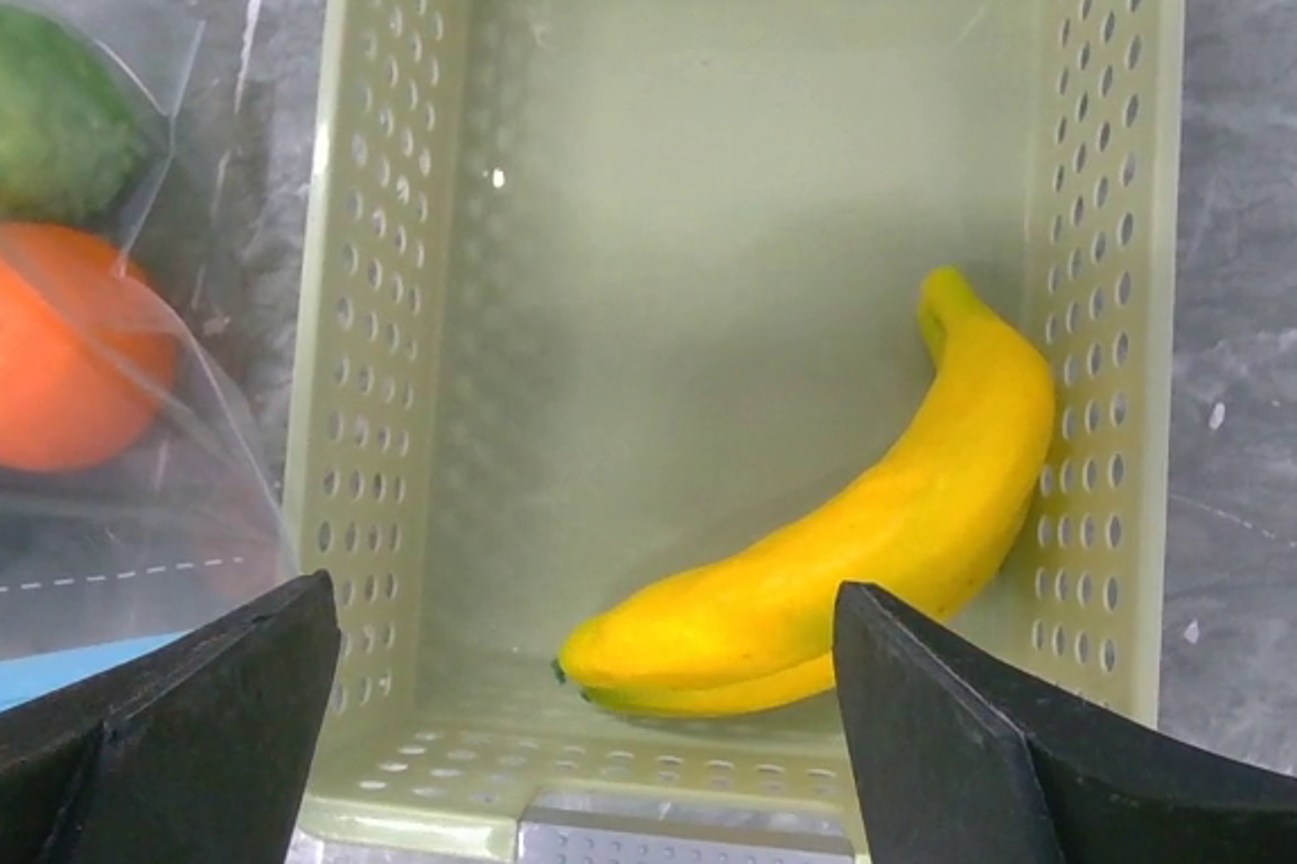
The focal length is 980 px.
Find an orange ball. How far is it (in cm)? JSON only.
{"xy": [43, 332], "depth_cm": 27.8}
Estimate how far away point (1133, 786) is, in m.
0.07
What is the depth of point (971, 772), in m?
0.09
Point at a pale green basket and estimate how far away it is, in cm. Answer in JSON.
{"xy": [666, 147], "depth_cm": 32.4}
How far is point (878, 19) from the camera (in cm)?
31.9
